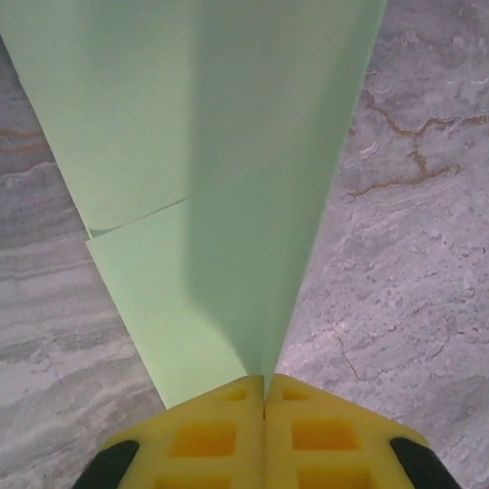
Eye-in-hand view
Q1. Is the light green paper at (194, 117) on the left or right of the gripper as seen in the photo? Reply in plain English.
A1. Easy: left.

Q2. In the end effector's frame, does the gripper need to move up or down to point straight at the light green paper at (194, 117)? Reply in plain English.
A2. You'd move up.

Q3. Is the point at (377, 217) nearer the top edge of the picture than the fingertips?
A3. Yes.

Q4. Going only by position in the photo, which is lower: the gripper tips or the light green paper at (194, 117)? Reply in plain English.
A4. In the photo, the gripper tips appear lower than the light green paper at (194, 117).

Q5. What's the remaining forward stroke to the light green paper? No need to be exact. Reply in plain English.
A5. That'd be 4 centimeters.

